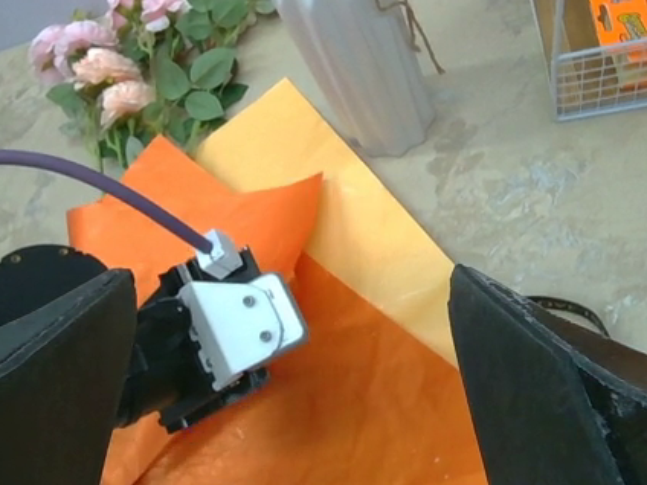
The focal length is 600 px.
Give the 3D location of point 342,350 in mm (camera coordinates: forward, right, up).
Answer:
(478, 14, -84)

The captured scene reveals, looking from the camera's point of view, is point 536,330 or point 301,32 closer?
point 536,330

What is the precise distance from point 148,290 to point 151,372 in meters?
0.167

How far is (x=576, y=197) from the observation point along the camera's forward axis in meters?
0.465

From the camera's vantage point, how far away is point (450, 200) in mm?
500

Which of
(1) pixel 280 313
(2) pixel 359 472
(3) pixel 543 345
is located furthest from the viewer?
(2) pixel 359 472

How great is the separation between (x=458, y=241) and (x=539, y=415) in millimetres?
396

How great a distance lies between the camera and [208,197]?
55.7 cm

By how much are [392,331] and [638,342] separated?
0.168 meters

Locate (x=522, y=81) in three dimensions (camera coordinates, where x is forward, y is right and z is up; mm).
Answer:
(519, 172, 140)

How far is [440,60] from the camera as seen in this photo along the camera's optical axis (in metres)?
0.557

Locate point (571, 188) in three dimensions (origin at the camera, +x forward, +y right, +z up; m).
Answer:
(0.469, 0.191, 0.042)

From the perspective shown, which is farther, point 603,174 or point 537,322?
point 603,174

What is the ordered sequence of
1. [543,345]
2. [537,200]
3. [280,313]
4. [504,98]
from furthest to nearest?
1. [504,98]
2. [537,200]
3. [280,313]
4. [543,345]

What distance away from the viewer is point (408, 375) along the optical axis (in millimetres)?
454

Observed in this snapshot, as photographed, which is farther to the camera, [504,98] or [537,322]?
[504,98]

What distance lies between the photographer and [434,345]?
459 mm

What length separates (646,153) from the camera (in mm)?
459

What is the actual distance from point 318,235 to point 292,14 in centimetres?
20.3

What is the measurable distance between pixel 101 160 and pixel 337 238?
0.300m

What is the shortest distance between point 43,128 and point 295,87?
13.36 inches

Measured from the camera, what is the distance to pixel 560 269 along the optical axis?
1.472 ft

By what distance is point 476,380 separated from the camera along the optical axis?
12.7cm
